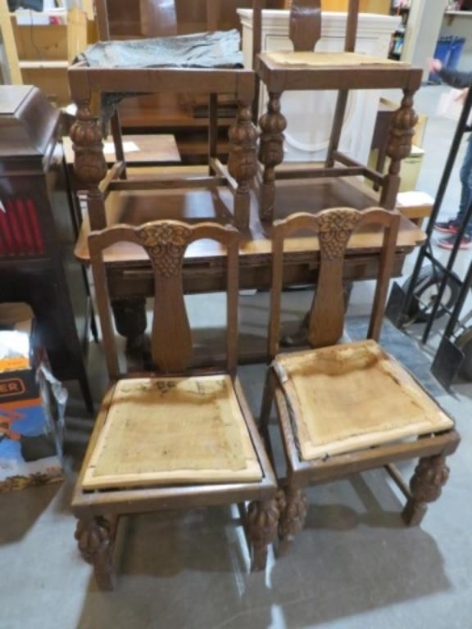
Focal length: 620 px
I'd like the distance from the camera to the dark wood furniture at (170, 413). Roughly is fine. 165 cm
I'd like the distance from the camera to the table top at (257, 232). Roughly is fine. 185 cm
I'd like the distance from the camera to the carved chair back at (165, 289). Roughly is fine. 168 cm
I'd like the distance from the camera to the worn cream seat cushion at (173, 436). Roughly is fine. 158 cm
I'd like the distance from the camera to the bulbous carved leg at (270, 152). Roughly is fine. 175 cm
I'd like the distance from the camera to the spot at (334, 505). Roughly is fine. 189 cm
